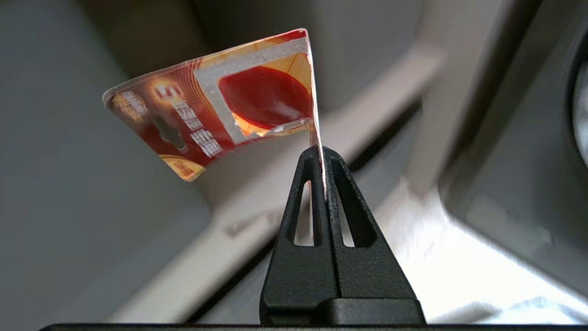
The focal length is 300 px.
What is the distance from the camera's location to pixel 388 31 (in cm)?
45.1

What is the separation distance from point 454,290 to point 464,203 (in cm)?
21.1

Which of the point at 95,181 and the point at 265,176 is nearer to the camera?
the point at 95,181

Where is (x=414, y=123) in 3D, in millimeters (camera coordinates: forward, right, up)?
(632, 256, 93)

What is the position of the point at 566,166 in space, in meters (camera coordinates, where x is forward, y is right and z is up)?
(0.495, 0.457, 0.002)

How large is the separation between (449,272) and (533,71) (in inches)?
19.44

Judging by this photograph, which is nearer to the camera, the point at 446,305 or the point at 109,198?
the point at 109,198

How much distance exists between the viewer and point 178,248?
353mm

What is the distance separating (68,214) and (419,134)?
2.204 ft

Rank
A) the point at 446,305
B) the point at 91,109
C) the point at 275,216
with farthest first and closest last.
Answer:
the point at 446,305 → the point at 275,216 → the point at 91,109

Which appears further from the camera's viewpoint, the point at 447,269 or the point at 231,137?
the point at 447,269

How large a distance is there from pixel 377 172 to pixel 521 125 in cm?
25.5

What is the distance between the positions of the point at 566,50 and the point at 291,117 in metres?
0.461

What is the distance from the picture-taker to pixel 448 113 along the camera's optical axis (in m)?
0.606

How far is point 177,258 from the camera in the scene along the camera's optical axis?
0.360 meters

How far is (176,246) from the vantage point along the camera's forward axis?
0.346m

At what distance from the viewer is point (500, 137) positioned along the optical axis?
0.555m

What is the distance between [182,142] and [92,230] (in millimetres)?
150

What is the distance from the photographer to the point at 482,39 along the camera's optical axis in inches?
18.54

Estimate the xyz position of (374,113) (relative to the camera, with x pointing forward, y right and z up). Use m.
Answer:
(0.476, 0.129, 0.086)

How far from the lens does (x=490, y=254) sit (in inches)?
29.35

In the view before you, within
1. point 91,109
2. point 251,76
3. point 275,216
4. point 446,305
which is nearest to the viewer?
point 251,76

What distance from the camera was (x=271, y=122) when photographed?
163 millimetres
